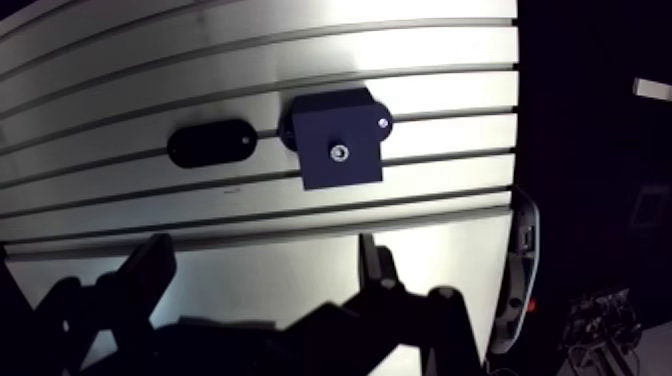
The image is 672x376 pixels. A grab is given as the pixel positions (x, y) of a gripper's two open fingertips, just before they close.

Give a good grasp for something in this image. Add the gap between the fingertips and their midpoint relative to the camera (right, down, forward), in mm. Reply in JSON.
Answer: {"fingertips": [[291, 144], [385, 134]], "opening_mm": 90, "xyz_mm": [6, -56, 359]}

